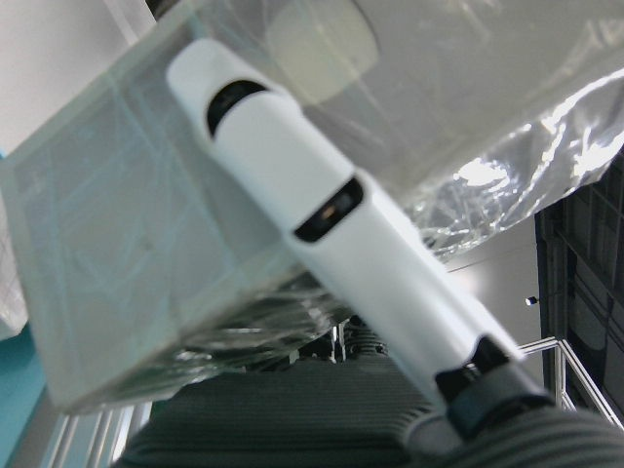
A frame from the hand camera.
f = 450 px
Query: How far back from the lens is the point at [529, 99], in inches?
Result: 3.8
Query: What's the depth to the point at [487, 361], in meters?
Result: 0.070
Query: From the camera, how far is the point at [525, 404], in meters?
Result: 0.065
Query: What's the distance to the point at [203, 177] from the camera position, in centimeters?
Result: 11.5
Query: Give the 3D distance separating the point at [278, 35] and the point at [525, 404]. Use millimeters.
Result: 98
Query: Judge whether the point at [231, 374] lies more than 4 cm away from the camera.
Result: Yes.
